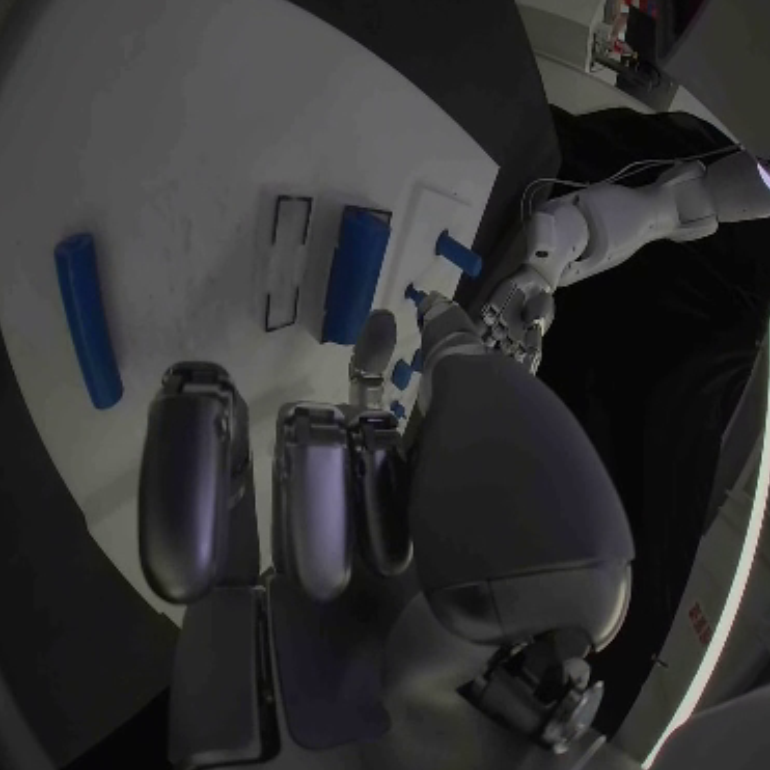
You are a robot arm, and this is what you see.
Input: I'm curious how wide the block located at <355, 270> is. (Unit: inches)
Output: About 1.0 in, judging by the image.
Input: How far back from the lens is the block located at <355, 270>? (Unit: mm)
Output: The depth is 141 mm.
